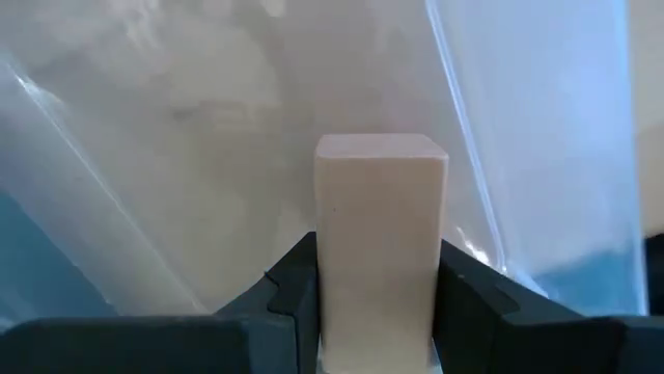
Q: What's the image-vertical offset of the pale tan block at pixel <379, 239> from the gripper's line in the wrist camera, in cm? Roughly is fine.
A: up 2 cm
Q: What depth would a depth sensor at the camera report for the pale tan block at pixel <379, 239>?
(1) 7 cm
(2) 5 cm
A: 1
